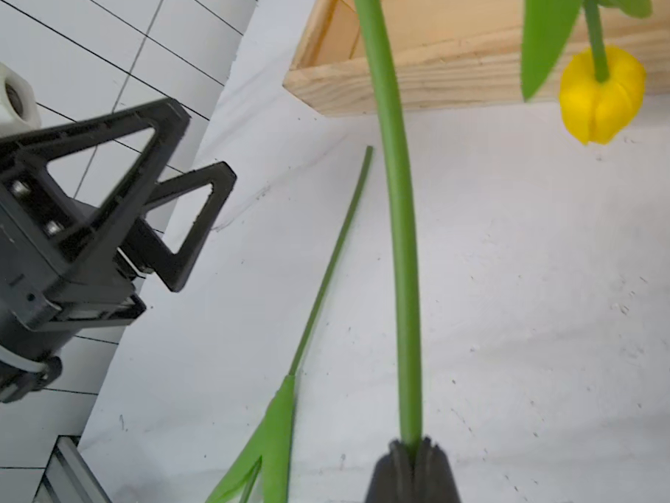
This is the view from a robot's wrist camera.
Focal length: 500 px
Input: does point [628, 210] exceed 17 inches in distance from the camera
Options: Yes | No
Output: No
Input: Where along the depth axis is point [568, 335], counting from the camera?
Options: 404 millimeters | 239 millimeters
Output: 239 millimeters
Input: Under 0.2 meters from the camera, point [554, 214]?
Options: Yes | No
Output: No
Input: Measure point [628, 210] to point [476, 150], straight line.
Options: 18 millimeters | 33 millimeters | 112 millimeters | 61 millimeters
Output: 112 millimeters
